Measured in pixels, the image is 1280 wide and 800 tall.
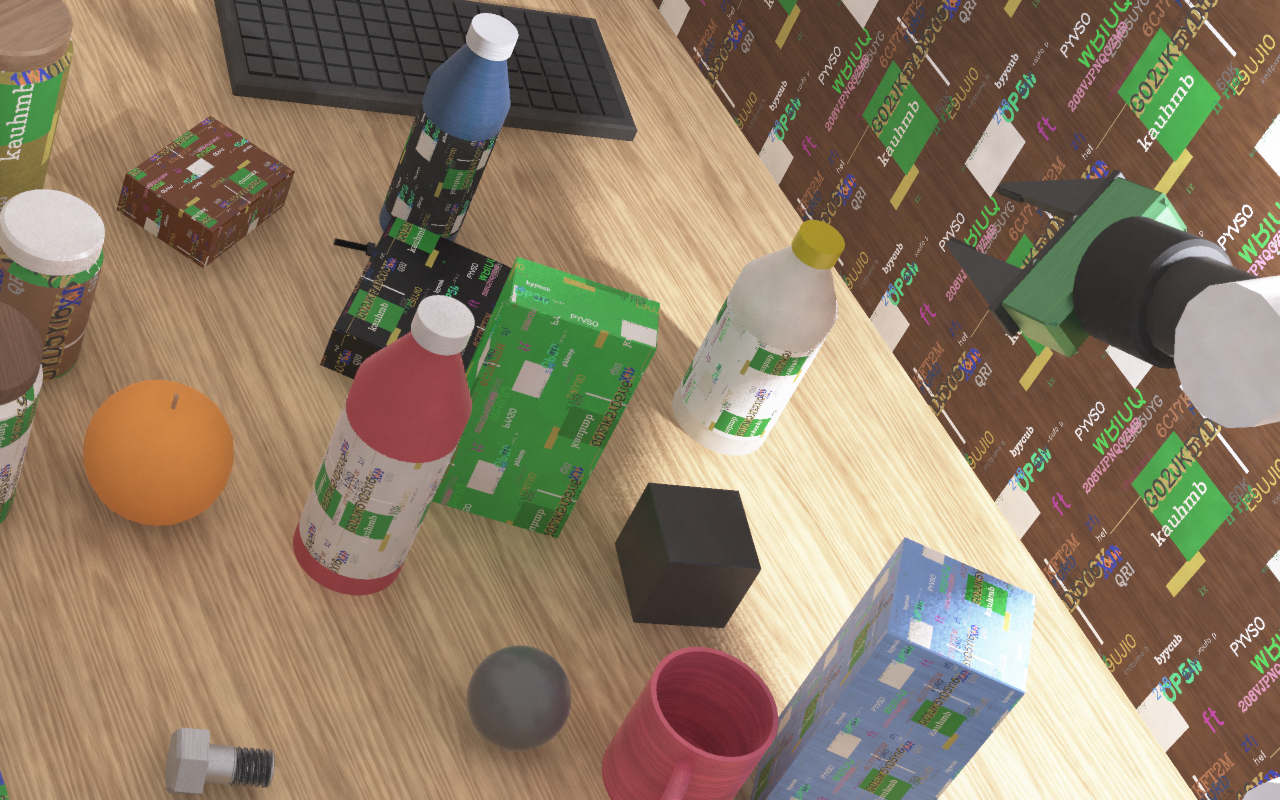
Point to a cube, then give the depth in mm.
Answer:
(687, 556), 1203 mm

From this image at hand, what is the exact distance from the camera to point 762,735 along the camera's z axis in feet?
3.702

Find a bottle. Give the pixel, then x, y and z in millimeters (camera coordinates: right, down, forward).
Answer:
(454, 131), at (-116, -169, 1316)

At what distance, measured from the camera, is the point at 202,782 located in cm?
103.3

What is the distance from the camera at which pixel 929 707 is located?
1.063m

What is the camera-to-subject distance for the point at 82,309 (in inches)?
45.87

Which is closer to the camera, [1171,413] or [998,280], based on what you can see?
[998,280]

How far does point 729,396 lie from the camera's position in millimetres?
1328

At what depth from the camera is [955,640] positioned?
3.438 ft

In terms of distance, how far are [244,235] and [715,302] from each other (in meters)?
0.333

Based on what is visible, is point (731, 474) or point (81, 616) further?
point (731, 474)

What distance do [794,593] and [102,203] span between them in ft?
1.627

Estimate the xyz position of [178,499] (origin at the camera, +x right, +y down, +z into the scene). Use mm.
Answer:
(-246, 53, 1117)

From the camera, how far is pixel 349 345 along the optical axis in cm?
127.0

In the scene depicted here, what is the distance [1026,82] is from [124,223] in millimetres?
582

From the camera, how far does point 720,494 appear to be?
124.7cm

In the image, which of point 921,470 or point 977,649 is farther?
point 921,470

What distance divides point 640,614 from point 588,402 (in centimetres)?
13.8

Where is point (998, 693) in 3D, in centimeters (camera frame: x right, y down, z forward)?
(17.9, 14.6, 104.5)
